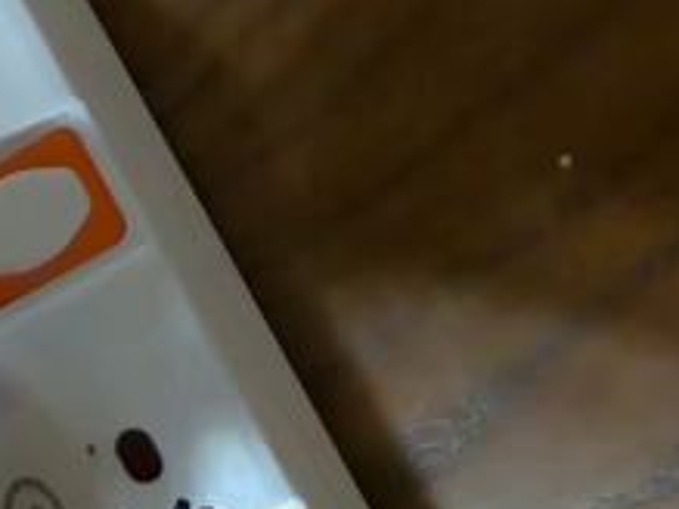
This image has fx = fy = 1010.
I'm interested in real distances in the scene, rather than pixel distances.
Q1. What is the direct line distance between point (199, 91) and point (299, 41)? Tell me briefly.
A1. Straight-line distance, point (199, 91) to point (299, 41): 1.5 centimeters.

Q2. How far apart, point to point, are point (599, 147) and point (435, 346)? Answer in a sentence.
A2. Measured point to point, point (599, 147) and point (435, 346) are 3.1 centimeters apart.

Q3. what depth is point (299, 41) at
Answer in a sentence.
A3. Measured from the camera, point (299, 41) is 12.9 centimeters away.

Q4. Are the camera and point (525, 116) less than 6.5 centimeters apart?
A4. No.

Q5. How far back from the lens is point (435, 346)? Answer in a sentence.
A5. From the look of it, point (435, 346) is 13.1 centimeters from the camera.

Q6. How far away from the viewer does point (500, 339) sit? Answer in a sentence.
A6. Point (500, 339) appears at a camera distance of 12.9 centimeters.

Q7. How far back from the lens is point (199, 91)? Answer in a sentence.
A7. The distance from the camera to point (199, 91) is 13.4 centimeters.

